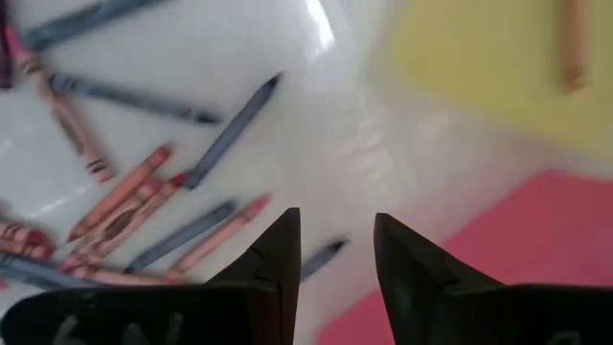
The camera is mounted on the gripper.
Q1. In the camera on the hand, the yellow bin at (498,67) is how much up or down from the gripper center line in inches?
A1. In the end effector's frame, the yellow bin at (498,67)'s up/down displacement from the approach line is 2.0 inches up.

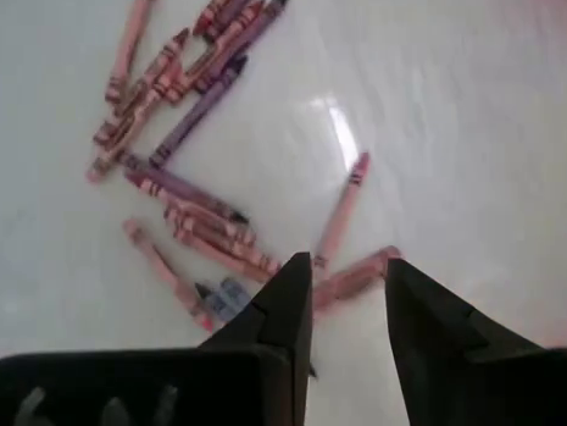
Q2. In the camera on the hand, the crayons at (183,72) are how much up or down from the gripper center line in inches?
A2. In the end effector's frame, the crayons at (183,72)'s up/down displacement from the approach line is 1.9 inches up.

